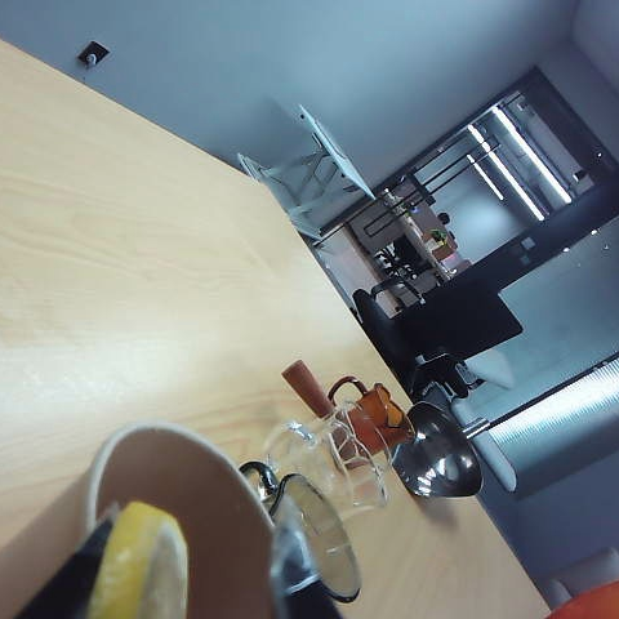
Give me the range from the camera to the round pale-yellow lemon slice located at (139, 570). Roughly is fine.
roughly 8 cm
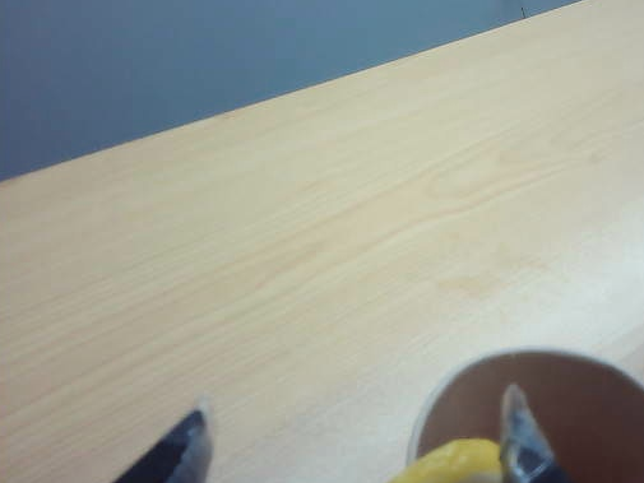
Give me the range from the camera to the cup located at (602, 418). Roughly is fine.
roughly 17 cm
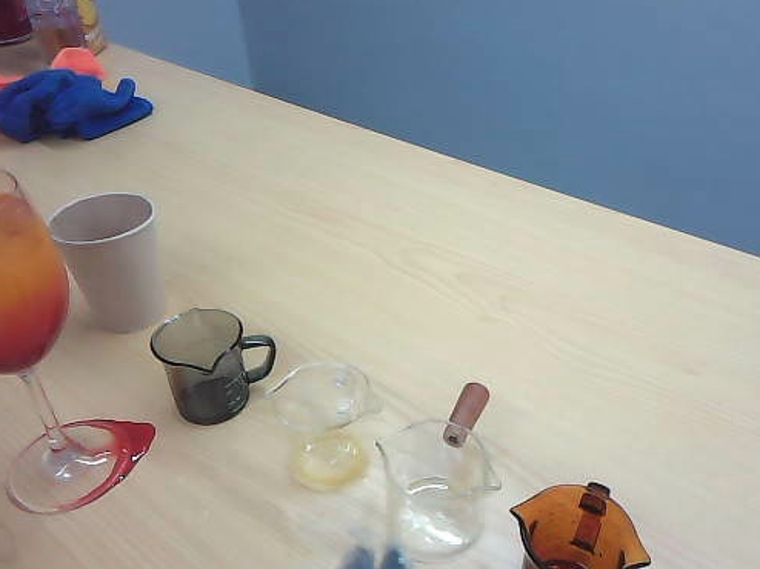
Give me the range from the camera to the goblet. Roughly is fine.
roughly 35 cm
